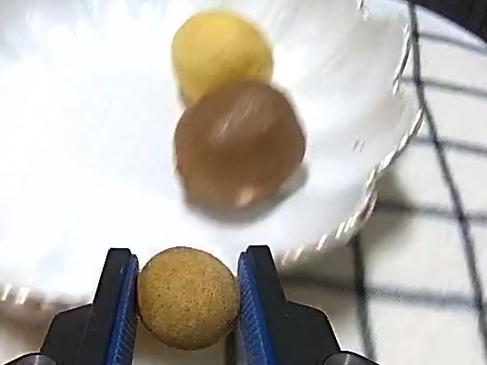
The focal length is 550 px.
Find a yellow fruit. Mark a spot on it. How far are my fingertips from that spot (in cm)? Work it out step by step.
Where the fingertips would meet: pixel (191, 272), depth ≈ 12.9 cm
Yellow fruit: pixel (222, 54), depth ≈ 28.4 cm
Forward = object depth - fingertip depth = 28.4 - 12.9 = 15.5 cm
Right of the fingertips ≈ 1.7 cm
Down from the fingertips ≈ -7.0 cm
Straight-line distance = √(forward² + right² + down²) = √(15.5² + 1.7² + (-7.0)²) = 17.1 cm
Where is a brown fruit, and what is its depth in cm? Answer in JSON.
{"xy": [237, 144], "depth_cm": 24.6}
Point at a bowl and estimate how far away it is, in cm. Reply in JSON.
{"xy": [18, 111], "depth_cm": 33.1}
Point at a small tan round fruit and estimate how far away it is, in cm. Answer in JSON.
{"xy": [188, 295], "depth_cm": 11.0}
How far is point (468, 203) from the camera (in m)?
0.27
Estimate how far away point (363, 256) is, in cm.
25.5
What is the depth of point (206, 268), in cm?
11.4
